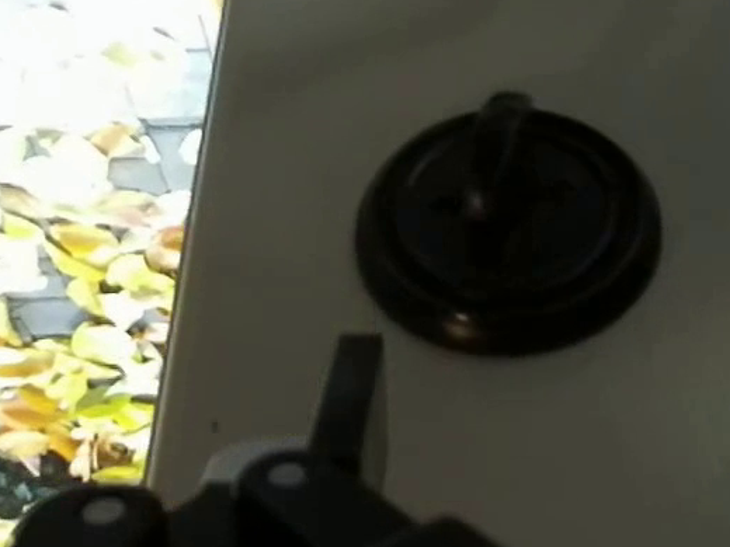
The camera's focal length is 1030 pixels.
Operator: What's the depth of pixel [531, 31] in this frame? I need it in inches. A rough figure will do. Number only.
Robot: 12
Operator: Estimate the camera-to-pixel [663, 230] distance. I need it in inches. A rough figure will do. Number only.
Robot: 10
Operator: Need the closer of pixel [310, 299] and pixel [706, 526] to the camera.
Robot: pixel [706, 526]
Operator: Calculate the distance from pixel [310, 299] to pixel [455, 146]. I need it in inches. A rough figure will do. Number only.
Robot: 2
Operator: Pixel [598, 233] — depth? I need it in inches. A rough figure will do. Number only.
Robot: 9
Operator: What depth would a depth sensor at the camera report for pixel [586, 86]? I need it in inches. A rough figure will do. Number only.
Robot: 11
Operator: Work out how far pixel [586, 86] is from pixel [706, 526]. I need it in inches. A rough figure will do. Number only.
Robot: 5
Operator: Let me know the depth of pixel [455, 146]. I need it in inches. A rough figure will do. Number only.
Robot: 10
